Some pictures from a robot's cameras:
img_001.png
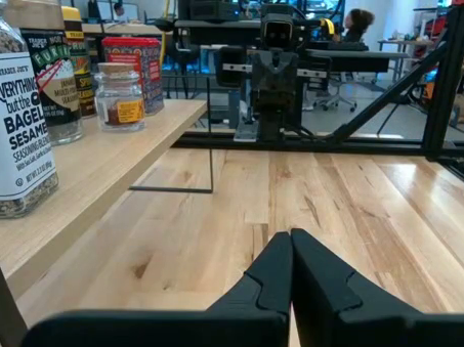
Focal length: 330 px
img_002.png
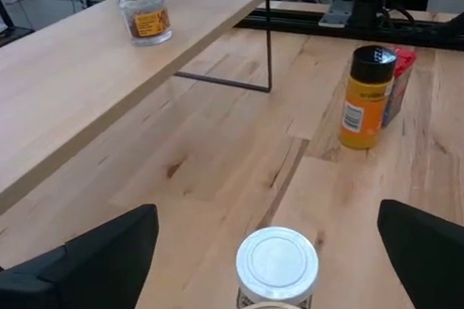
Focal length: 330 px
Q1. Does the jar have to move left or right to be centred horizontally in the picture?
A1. right

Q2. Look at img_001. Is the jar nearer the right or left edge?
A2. left

